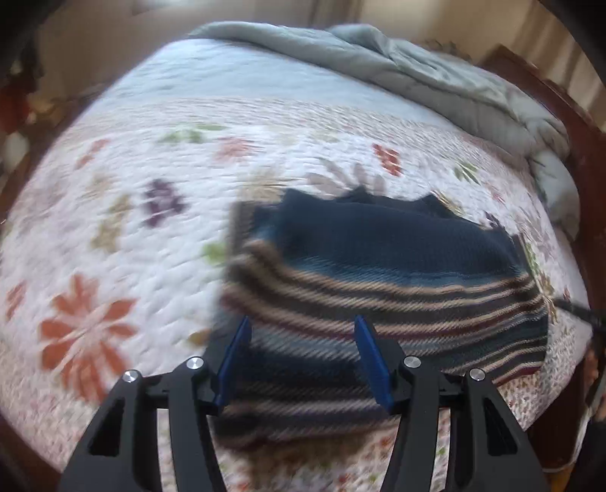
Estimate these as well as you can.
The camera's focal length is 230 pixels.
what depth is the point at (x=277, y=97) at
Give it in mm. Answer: around 478 millimeters
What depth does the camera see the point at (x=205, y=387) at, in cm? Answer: around 6.6 centimeters
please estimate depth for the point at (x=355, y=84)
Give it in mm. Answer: around 617 millimeters
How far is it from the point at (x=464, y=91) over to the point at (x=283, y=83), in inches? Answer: around 23.7 inches
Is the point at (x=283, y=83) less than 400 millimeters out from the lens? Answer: no
